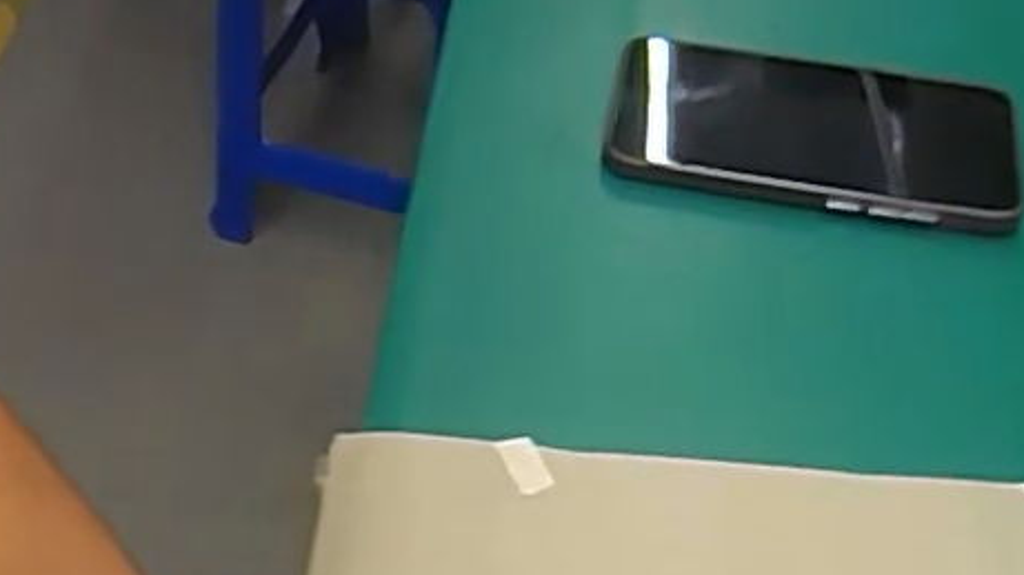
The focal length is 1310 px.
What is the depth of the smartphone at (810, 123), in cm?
53.5
